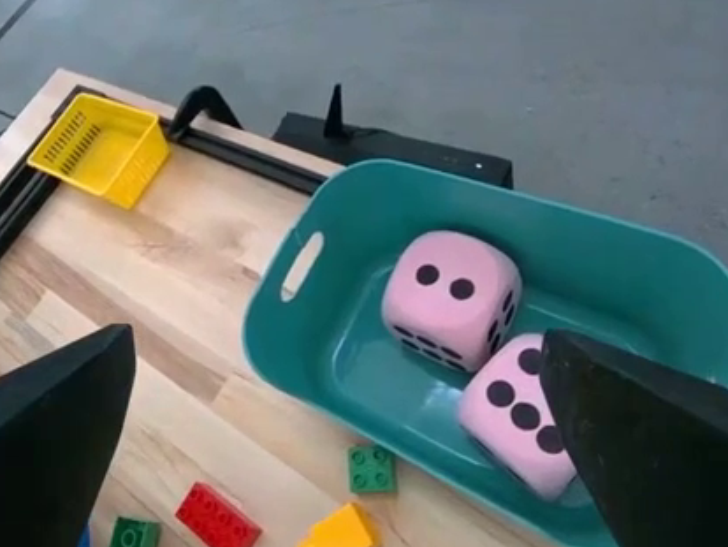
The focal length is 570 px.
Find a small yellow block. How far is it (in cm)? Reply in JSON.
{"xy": [343, 539], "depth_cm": 40.1}
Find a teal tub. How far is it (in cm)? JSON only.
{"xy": [625, 284], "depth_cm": 38.6}
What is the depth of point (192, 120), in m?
0.684
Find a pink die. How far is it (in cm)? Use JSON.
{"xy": [452, 292], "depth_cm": 40.4}
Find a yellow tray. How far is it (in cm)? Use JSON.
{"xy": [101, 150], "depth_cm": 73.6}
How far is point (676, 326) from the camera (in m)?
0.371
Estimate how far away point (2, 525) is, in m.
0.067
